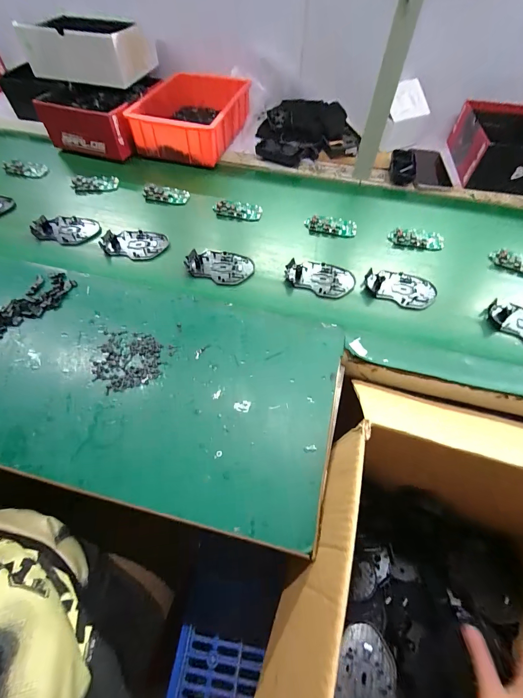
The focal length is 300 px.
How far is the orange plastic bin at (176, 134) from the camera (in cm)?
72.9
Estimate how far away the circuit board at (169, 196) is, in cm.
64.0
